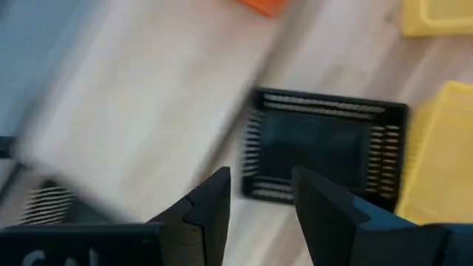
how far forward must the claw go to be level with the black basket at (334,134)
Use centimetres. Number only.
17.3
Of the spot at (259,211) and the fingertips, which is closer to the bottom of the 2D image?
the spot at (259,211)
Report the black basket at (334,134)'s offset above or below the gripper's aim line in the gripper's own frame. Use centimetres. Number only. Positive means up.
-4.1
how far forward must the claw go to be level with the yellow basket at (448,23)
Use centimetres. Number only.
15.4
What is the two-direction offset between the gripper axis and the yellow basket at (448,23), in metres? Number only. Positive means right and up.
[0.190, 0.079]
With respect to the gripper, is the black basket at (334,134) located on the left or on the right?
right
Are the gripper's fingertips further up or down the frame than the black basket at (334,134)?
down
